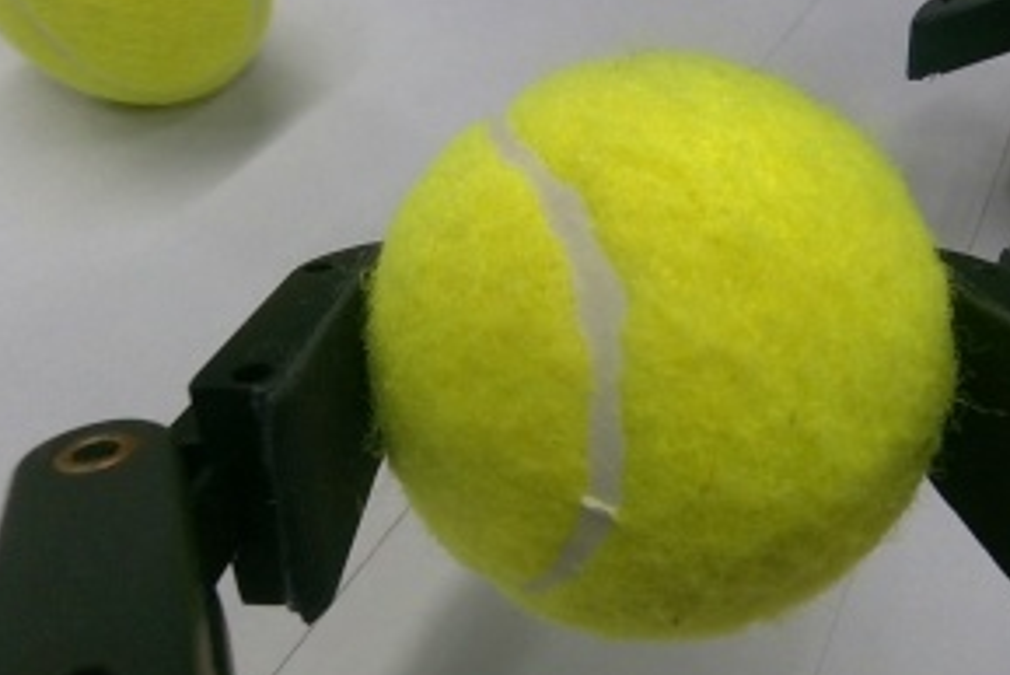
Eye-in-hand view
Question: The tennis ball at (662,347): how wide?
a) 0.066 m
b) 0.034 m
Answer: a)

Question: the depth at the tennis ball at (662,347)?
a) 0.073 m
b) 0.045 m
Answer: a)

